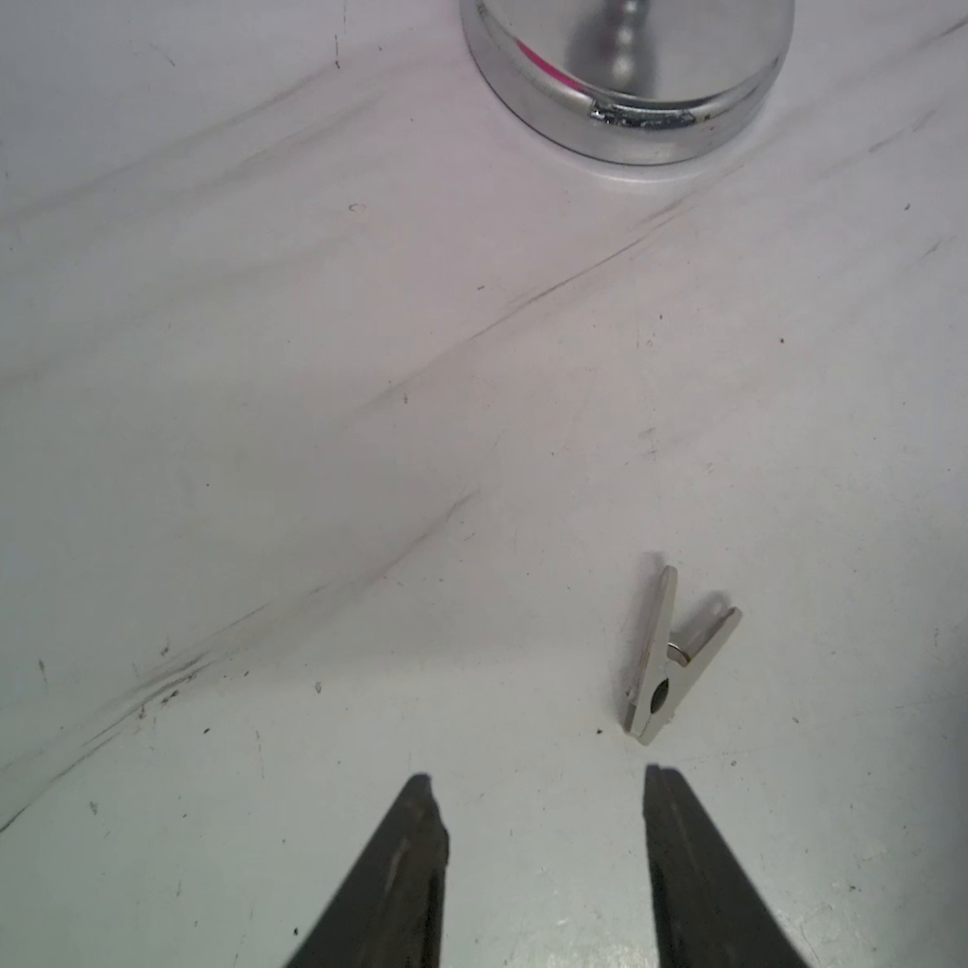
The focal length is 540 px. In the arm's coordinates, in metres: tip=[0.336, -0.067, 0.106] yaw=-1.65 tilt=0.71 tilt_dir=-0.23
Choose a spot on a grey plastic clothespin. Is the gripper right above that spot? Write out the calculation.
Grey plastic clothespin: pixel (676, 663)
Going straight down, the gripper lands at: (489, 708)
Gap right in the image ≈ 0.065 m
Gap up in the image ≈ 0.013 m
Image right, in the arm's axes = (cos(yaw), sin(yaw)) = (cos(-1.65), sin(-1.65)) = (-0.079, -0.997)
Image up, in the arm's axes = (-sin(yaw), cos(yaw)) = (0.997, -0.079)
Move = gap right × image right + gap up × image up = 0.065 × (-0.079, -0.997) + 0.013 × (0.997, -0.079) = (0.008, -0.066) m
Goal = tip + move = (0.336, -0.067) + (0.008, -0.066) = (0.344, -0.133) m
Distance to move = √(0.008² + (-0.066)²) = 0.066 m
Lined up (within 0.02 m)? 0.066 ≥ 0.02, so no
